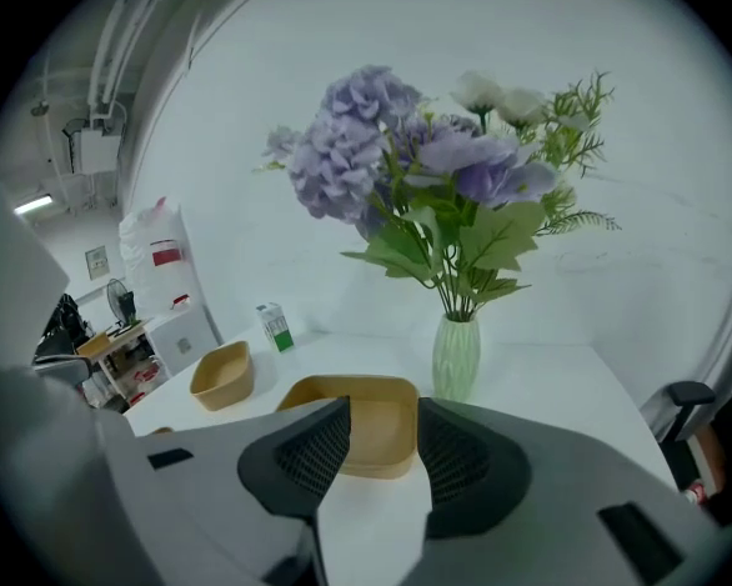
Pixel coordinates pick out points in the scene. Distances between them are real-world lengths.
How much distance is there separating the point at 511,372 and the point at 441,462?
0.256m

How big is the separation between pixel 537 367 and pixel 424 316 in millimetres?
224

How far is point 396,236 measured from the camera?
0.126 metres

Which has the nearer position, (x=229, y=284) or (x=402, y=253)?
(x=402, y=253)

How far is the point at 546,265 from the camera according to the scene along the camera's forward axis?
23.4 cm

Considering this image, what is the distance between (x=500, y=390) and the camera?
0.692 feet

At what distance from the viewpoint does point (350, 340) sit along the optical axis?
1.380 feet

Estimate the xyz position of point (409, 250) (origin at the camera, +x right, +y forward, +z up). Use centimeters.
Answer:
(2.9, 12.4, 2.9)

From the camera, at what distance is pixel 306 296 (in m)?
0.464

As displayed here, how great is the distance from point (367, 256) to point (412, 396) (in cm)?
17.5

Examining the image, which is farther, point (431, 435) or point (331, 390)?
point (331, 390)

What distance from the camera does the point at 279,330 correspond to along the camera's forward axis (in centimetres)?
39.6

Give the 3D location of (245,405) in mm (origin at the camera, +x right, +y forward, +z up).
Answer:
(-208, 260, -186)

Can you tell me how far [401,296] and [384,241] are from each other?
0.240m

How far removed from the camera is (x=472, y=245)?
0.106 metres

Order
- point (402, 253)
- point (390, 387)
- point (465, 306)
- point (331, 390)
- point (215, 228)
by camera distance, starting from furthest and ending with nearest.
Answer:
point (215, 228) → point (331, 390) → point (390, 387) → point (465, 306) → point (402, 253)

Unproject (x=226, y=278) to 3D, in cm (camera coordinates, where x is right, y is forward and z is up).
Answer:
(-50.9, 60.9, 6.1)

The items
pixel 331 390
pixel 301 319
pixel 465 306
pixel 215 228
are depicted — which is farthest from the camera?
pixel 215 228

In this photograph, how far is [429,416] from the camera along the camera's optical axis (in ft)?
0.276

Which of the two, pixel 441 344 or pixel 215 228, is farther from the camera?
pixel 215 228

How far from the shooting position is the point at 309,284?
0.448 m

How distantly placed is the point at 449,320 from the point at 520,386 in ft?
0.580

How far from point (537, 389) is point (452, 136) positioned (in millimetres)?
319
